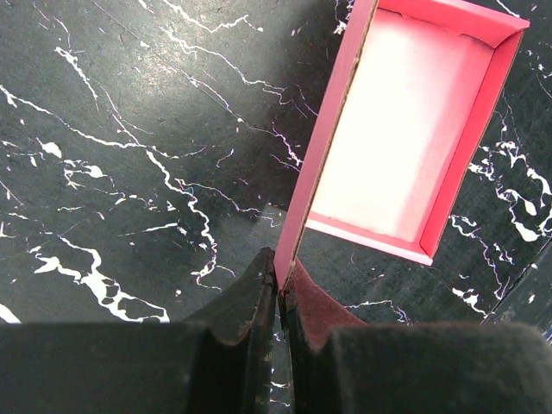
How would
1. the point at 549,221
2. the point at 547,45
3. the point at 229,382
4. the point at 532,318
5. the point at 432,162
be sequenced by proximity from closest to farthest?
the point at 229,382, the point at 432,162, the point at 547,45, the point at 549,221, the point at 532,318

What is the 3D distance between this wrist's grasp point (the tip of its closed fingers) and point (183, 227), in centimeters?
8.2

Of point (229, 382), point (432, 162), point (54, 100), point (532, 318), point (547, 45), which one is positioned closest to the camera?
point (229, 382)

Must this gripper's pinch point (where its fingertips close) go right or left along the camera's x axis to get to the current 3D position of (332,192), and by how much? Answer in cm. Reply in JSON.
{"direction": "right", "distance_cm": 3.1}

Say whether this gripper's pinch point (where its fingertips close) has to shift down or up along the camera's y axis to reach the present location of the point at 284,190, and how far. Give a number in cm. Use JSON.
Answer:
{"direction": "up", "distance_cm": 2.9}

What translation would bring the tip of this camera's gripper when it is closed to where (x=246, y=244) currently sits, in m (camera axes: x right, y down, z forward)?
(-0.018, 0.003, 0.074)

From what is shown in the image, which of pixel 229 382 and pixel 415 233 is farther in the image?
pixel 415 233

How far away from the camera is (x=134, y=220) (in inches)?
8.06

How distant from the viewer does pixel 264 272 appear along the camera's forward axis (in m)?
0.115

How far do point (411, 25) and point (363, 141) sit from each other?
0.065 metres

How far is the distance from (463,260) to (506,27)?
154mm

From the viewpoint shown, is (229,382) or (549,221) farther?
(549,221)

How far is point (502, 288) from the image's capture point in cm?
27.7

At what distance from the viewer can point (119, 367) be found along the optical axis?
3.1cm

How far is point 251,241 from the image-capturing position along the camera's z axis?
22.3cm

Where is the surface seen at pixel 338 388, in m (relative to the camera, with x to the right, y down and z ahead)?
(0.006, 0.018, 0.037)

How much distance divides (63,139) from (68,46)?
0.044 m

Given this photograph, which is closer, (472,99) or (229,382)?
(229,382)

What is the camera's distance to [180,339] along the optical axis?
1.37 inches

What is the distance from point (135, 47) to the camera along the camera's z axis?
0.605ft

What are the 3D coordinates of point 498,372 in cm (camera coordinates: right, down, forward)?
(1.9, 1.4, 3.0)

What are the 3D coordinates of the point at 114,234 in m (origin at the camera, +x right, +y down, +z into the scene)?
(-0.088, 0.015, 0.204)

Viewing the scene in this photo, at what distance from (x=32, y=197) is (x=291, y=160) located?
0.451 feet

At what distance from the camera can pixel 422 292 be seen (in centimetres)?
26.1

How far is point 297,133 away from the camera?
0.699ft

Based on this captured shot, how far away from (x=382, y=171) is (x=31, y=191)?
0.607 feet

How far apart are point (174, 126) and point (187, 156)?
0.017 m
